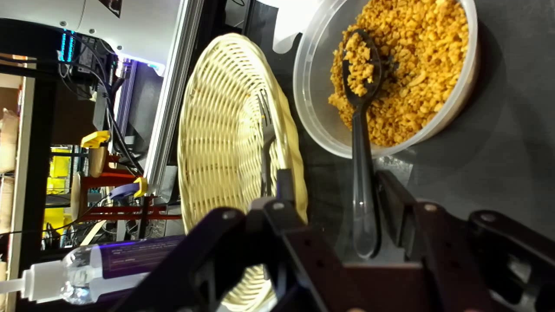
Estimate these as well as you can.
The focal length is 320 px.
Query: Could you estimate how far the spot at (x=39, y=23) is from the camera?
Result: roughly 0.419 metres
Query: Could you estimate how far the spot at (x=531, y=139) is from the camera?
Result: roughly 0.161 metres
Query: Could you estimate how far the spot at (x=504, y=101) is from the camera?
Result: roughly 0.171 metres
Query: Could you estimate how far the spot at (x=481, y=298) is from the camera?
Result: roughly 0.072 metres
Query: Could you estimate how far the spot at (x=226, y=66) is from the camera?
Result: roughly 0.319 metres
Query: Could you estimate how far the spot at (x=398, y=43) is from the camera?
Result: roughly 0.206 metres
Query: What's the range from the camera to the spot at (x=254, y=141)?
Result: roughly 0.325 metres
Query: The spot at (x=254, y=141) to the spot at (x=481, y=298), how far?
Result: roughly 0.267 metres
